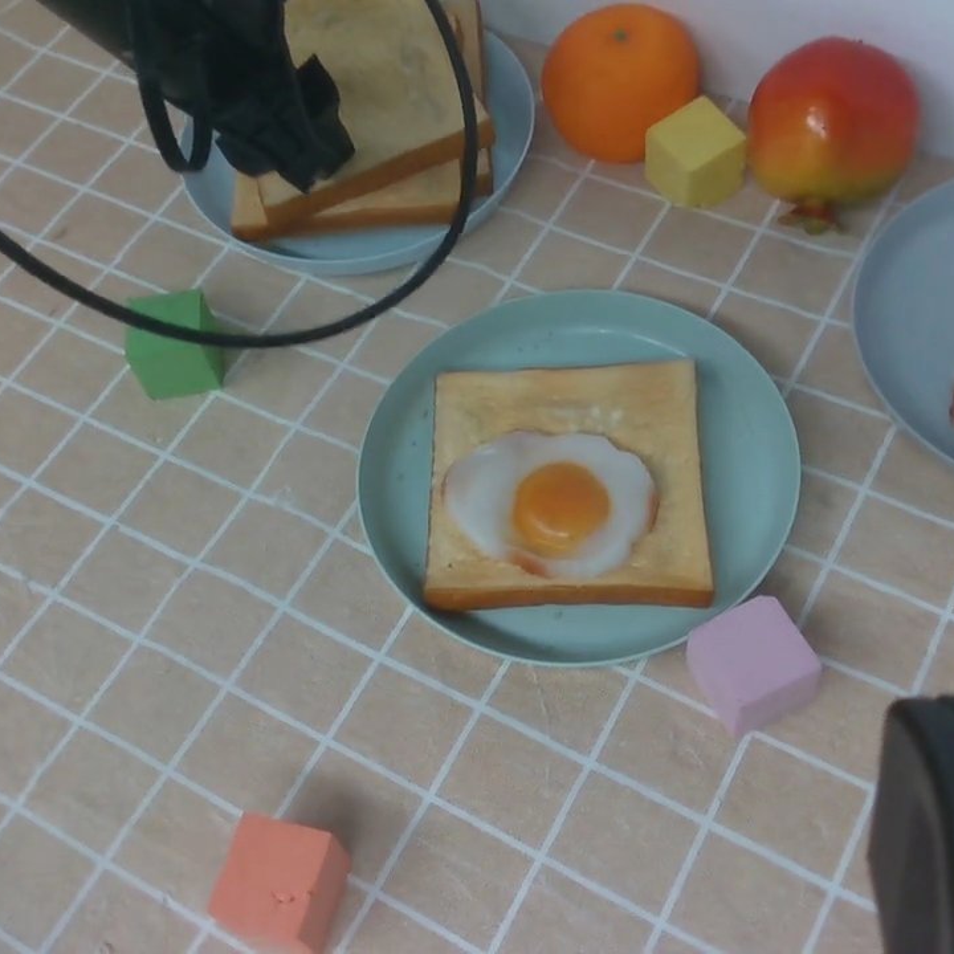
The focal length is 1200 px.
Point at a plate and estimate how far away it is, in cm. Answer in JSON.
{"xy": [569, 329], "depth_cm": 56.3}
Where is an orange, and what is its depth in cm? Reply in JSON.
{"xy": [622, 68], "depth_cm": 58.2}
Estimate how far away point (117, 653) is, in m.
0.51
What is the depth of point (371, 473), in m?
0.53
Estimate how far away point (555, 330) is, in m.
0.56
